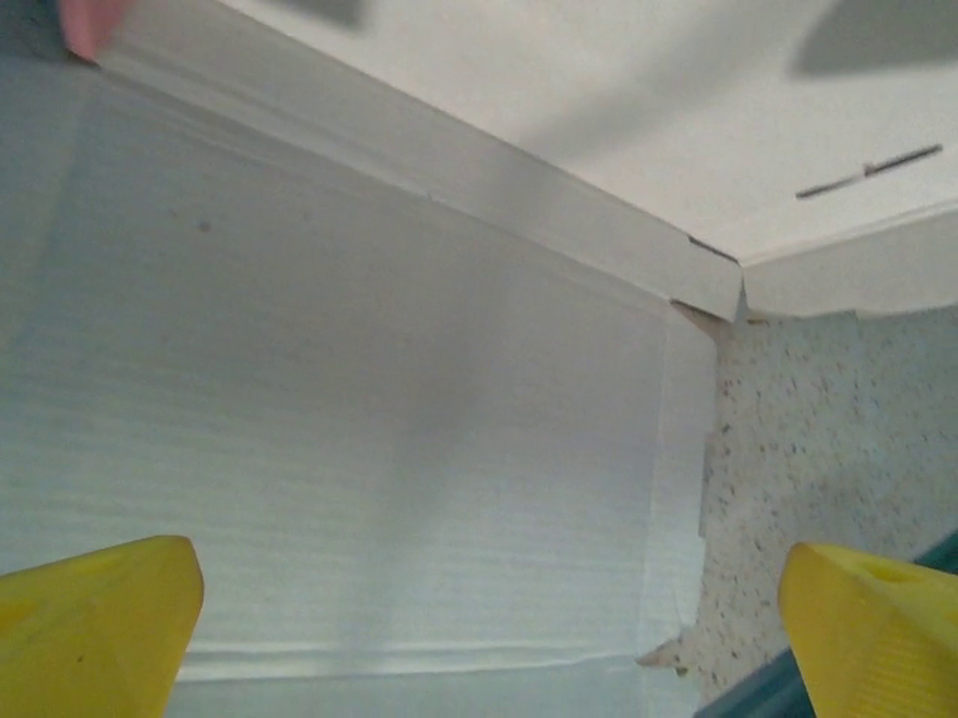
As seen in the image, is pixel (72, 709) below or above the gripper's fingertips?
Below.
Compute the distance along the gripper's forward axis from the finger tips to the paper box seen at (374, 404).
Approx. 6.7 cm.
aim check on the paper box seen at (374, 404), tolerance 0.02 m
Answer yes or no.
no
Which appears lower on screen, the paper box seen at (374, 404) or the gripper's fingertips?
The gripper's fingertips.
